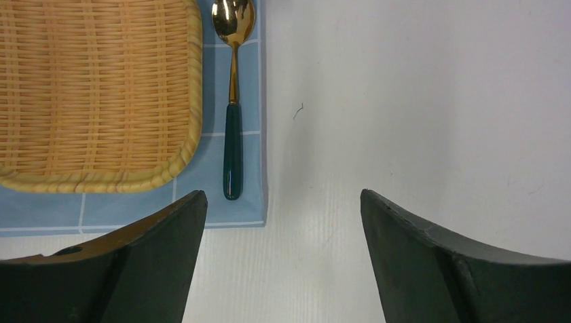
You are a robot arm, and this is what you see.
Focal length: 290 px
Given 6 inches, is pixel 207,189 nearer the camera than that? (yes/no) no
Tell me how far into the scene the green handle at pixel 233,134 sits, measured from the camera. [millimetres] Roughly 259 millimetres.
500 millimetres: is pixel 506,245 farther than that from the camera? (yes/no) no
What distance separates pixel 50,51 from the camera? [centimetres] 25.6 centimetres, roughly.
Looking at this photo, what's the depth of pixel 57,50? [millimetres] 257 millimetres.
